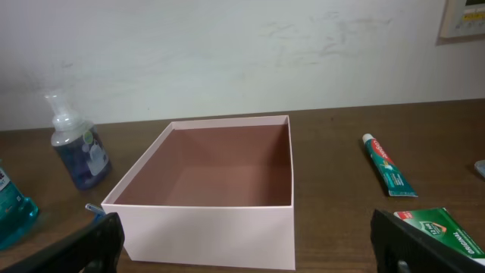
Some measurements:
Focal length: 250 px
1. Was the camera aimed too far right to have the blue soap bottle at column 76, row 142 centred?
yes
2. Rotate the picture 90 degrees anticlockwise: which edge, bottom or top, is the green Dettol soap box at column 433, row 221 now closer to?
top
